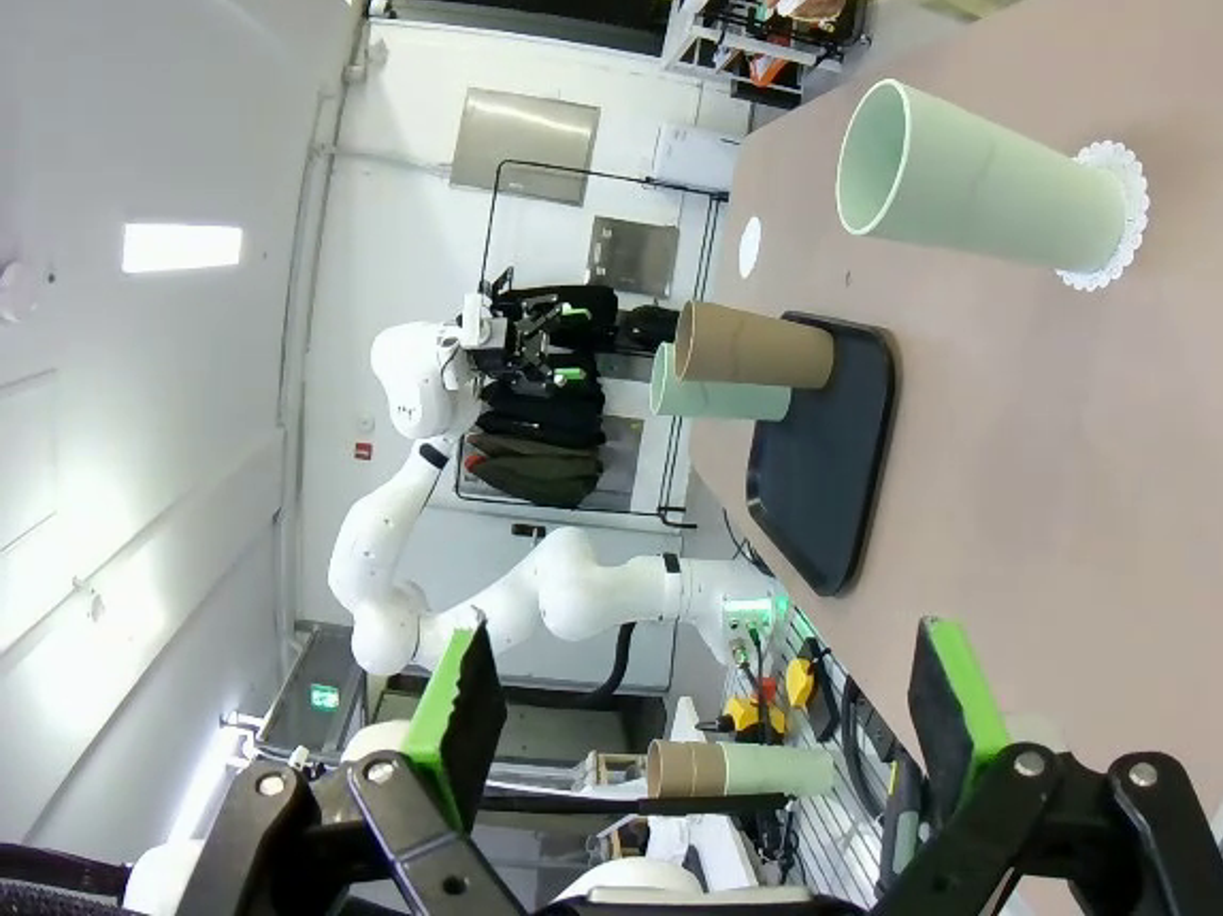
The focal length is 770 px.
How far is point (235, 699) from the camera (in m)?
3.521
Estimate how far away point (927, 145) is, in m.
0.351
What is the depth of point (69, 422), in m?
1.841
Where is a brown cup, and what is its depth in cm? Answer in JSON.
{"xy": [727, 346], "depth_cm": 76.9}
